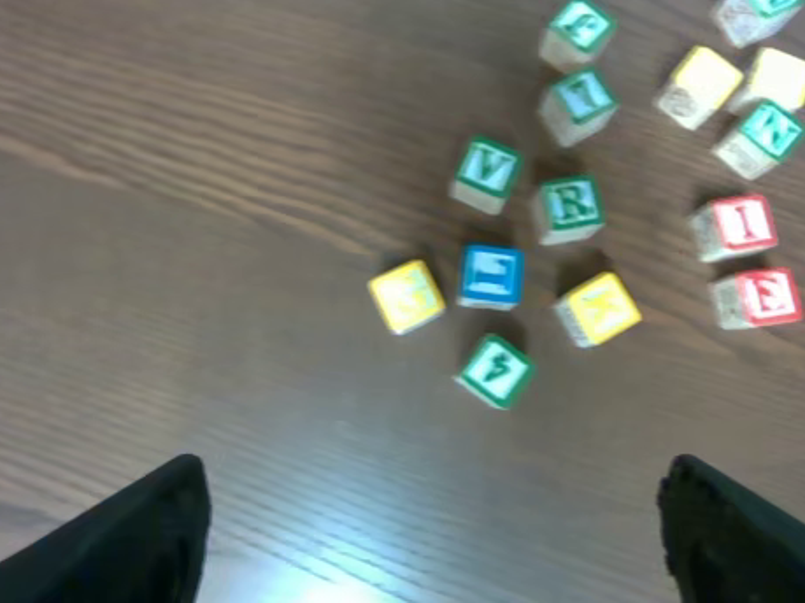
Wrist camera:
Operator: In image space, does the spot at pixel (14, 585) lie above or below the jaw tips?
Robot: In the frame, the spot at pixel (14, 585) is below the jaw tips.
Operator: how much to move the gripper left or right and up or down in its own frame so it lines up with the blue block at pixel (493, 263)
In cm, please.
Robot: The sideways and vertical offset from the gripper's axis to the blue block at pixel (493, 263) is 3.5 cm to the right and 5.2 cm down.
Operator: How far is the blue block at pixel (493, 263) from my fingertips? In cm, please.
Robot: The fingertips are 22.3 cm from the blue block at pixel (493, 263).
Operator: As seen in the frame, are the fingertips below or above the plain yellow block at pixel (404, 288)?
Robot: In the frame, the fingertips are below the plain yellow block at pixel (404, 288).
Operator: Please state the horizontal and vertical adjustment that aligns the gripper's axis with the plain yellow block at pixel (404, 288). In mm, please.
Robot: The in-plane displacement from the gripper axis to the plain yellow block at pixel (404, 288) amounts to 14 mm to the left and 63 mm down.
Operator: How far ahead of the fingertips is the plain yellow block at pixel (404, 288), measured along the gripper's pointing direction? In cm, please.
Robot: I'd say 20.5 cm.
